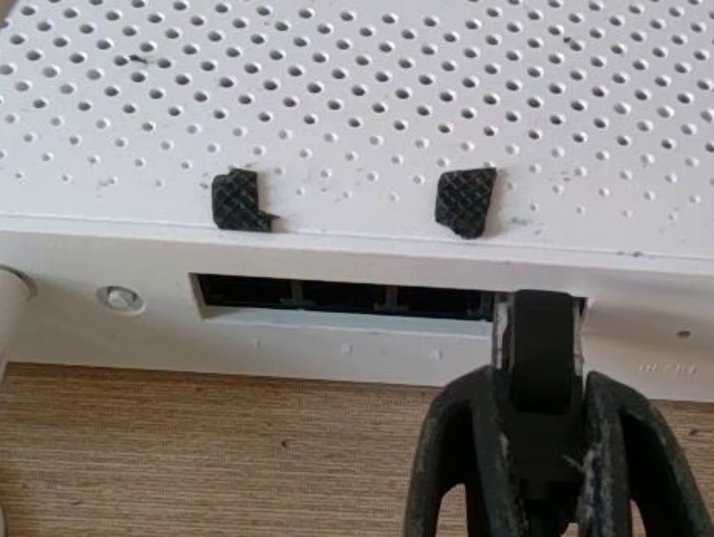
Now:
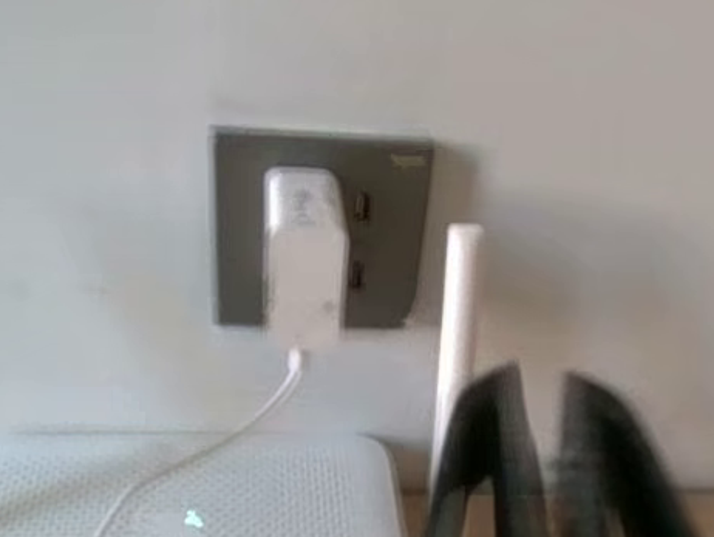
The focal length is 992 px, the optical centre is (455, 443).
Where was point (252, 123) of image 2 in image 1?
out of view
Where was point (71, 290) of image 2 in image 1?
out of view
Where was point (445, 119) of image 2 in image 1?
out of view
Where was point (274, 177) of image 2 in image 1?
out of view
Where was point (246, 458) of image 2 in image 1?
out of view
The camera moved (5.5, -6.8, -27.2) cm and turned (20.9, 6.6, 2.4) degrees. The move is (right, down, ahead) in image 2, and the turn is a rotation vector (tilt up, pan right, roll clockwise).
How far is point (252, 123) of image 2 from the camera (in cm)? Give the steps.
Match in image 1: out of view, so can't triangulate
Depth ≈ 40.2 cm
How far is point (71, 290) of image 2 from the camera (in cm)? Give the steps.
Match in image 1: out of view, so can't triangulate
Depth ≈ 43.8 cm
